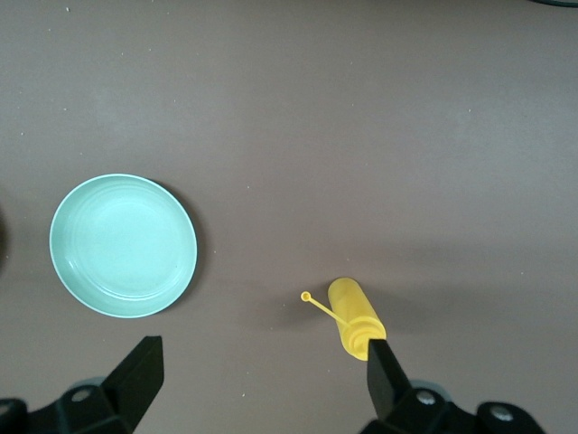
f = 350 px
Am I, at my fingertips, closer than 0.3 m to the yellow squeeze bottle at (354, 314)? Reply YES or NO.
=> YES
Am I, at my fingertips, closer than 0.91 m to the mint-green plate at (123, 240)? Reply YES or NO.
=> YES
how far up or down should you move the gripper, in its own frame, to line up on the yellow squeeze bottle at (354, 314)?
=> down: 0.065 m
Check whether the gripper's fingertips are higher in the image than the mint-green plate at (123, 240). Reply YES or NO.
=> NO
